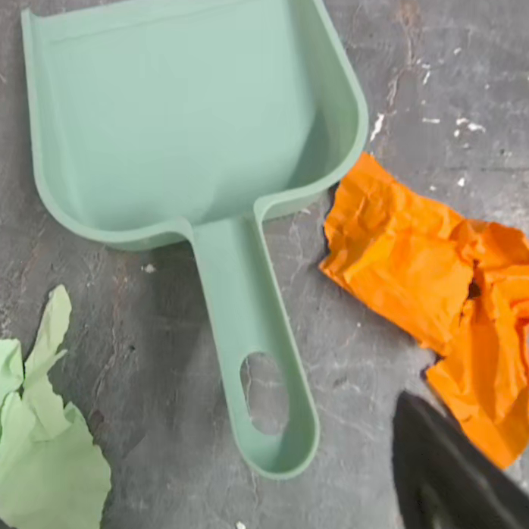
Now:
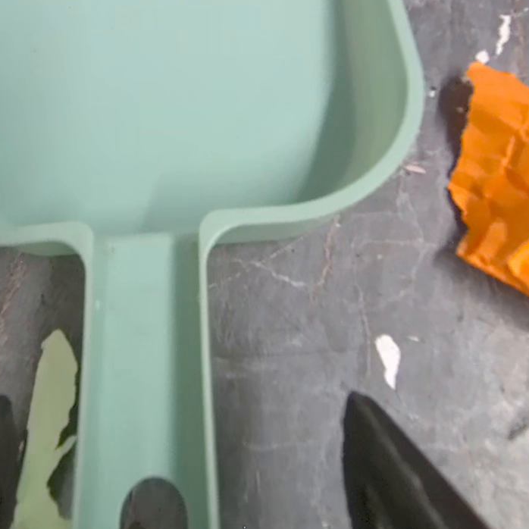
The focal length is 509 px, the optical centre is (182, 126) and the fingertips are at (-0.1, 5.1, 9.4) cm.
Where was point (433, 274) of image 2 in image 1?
[305, 279]
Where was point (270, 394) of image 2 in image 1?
[191, 343]
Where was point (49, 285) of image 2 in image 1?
[57, 257]
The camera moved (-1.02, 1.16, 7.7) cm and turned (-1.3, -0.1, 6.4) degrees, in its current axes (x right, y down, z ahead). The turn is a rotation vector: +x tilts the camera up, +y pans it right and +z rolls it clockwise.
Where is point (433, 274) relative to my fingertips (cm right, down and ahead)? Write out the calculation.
Match in image 1: (305, 279)
Lens distortion: small
With the camera's turn undone = (305, 279) rotated by (1.3, 0.1, -6.4) degrees = (321, 252)
Disparity in x = 321 - 433 = -112 px
Pixels from centre = 321 - 182 = 139 px
Depth = (focal length · move right - pixels from centre · move ahead) / disparity = (509 · (-1.02) - 139 · 7.7) / (-112) = (-519.18 - 1070.3) / (-112) = -1589.48 / (-112) = 14.2 cm
Right of the camera ≈ 7.0 cm
Down from the camera ≈ 3.9 cm
From the fingertips = (right, down, depth) - fingertips = (7.0, 3.9, 14.2) - (-0.1, 5.1, 9.4) = (7.1, -1.2, 4.8) cm
Would closing now pinch that exact spot? no
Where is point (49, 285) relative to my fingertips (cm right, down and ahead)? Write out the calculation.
Match in image 1: (57, 257)
Lens distortion: small, but non-square pixels can throw off triangulation
Depth by eye ≈ 14.6 cm
Right of the camera ≈ -3.8 cm
Down from the camera ≈ 4.2 cm
From the fingertips = (right, down, depth) - fingertips = (-3.8, 4.2, 14.6) - (-0.1, 5.1, 9.4) = (-3.7, -0.9, 5.2) cm
Would closing now pinch that exact spot? no
